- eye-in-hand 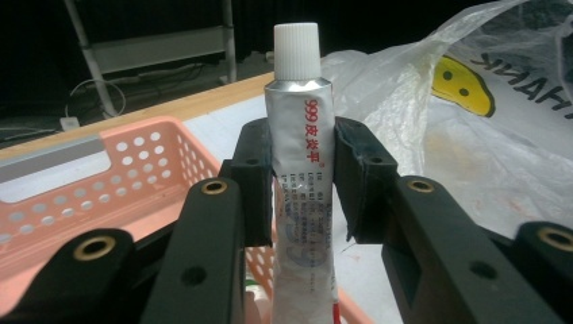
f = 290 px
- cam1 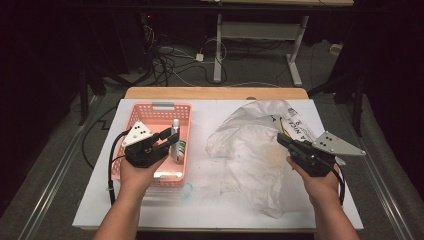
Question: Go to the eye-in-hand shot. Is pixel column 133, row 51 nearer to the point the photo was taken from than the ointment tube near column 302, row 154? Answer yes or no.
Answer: No.

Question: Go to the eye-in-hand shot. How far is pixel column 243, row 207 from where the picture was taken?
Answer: Maybe 83mm.

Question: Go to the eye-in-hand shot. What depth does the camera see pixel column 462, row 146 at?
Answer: Depth: 399mm.

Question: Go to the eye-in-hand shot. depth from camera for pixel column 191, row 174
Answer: 289mm, roughly.

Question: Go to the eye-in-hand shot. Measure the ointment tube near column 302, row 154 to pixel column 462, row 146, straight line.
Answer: They're about 384mm apart.

